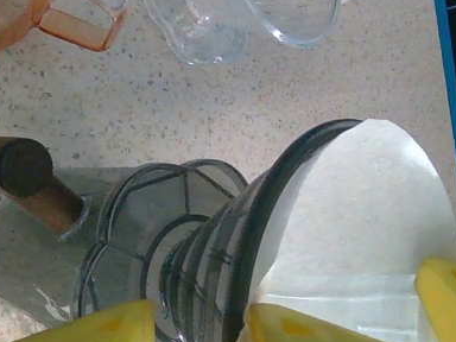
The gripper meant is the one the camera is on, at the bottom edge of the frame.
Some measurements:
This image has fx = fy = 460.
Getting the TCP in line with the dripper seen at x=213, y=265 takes 0.3 cm to the right and 0.2 cm up.
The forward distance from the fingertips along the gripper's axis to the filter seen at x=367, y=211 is 4.7 cm.
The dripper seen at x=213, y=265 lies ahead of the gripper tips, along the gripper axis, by 1.7 cm.
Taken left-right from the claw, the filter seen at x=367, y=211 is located 4.9 cm to the right.
